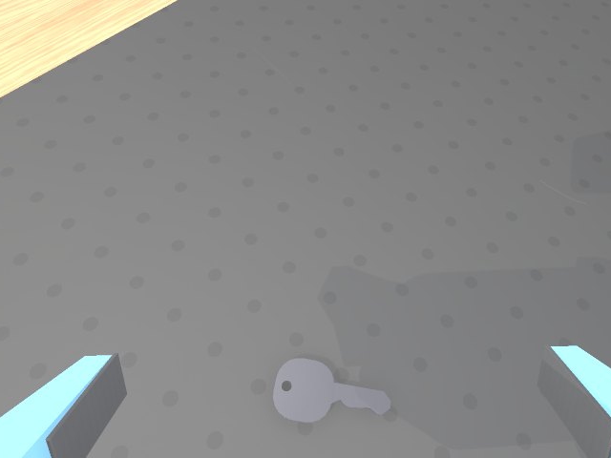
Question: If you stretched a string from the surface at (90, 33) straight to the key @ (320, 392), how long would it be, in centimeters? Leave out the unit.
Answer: 159

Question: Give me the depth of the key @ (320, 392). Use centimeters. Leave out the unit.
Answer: 16

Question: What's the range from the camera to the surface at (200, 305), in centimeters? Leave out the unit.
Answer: 18

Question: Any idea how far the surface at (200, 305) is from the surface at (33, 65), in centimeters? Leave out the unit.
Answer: 148

